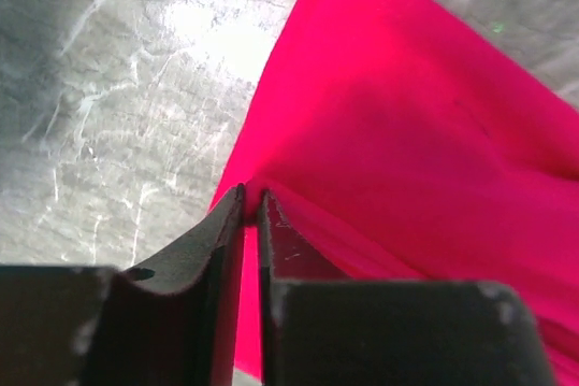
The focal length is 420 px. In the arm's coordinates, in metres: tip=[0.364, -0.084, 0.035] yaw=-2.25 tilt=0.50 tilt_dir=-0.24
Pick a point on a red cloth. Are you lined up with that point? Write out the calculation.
Red cloth: pixel (421, 159)
Spot straight below the gripper: (266, 170)
Offset right in the image ≈ 0.057 m
Offset up in the image ≈ 0.014 m
Image right, in the arm's axes = (cos(yaw), sin(yaw)) = (cos(-2.25), sin(-2.25)) = (-0.628, -0.778)
Image up, in the arm's axes = (-sin(yaw), cos(yaw)) = (0.778, -0.628)
Move = offset right * image right + offset up * image up = 0.057 * (-0.628, -0.778) + 0.014 * (0.778, -0.628) = (-0.025, -0.053) m
New position = tip + move = (0.364, -0.084) + (-0.025, -0.053) = (0.339, -0.137) m
Length of the move = sqrt((-0.025)^2 + (-0.053)^2) = 0.059 m
Lined up (within 0.02 m)? 0.059 >= 0.02, so no
